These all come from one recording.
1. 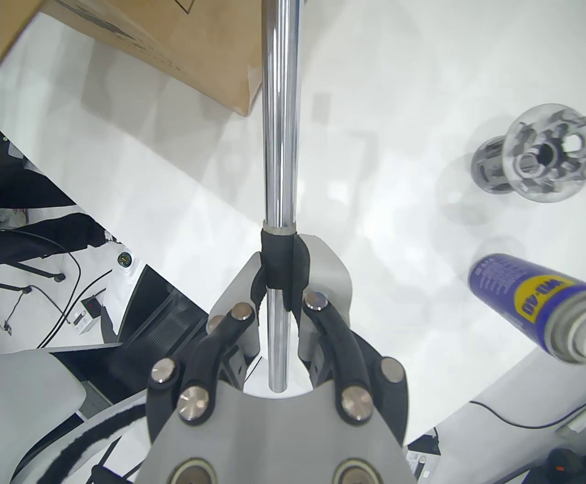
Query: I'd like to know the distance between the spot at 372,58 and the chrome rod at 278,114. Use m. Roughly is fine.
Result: ~0.16 metres
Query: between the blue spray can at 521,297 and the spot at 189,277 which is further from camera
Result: The more distant is the spot at 189,277.
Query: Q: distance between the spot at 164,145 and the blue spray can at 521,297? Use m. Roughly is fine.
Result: 0.35 metres
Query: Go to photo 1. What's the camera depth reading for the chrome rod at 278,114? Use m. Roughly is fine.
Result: The depth is 0.09 metres.
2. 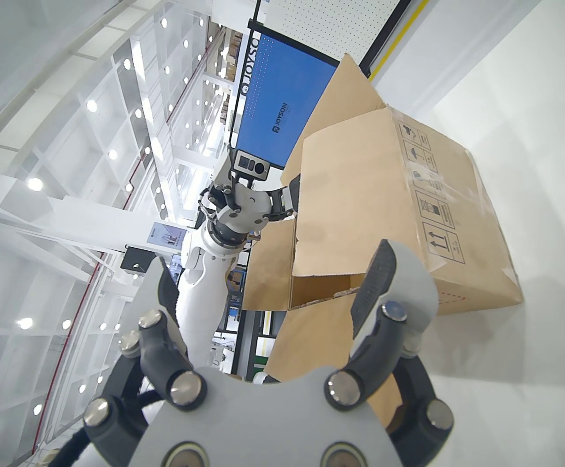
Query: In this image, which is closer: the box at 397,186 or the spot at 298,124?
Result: The box at 397,186 is nearer the lens.
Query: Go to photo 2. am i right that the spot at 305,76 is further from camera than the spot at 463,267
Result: yes
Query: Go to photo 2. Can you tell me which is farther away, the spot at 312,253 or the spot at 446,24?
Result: The spot at 446,24 is the farther one.
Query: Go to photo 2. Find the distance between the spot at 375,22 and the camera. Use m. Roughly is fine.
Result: Maybe 1.60 metres.
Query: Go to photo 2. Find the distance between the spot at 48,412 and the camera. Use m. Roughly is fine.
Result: Close to 3.32 metres.
